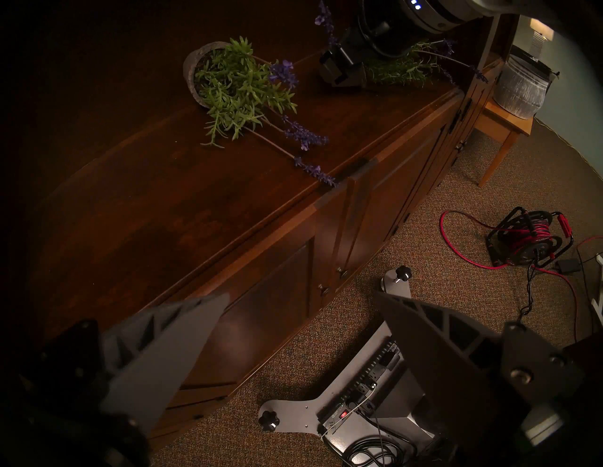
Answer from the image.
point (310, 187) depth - 0.260 meters
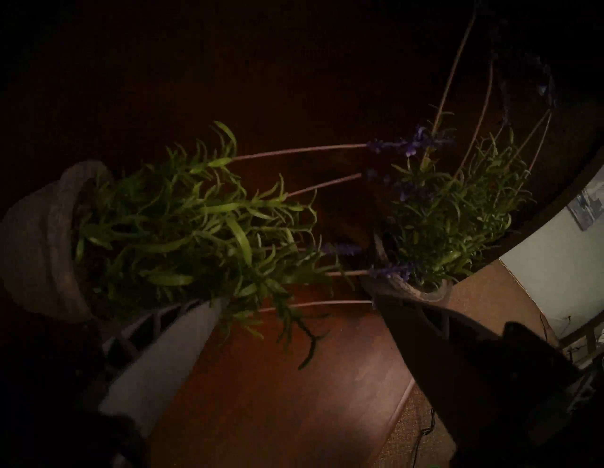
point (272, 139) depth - 0.253 meters
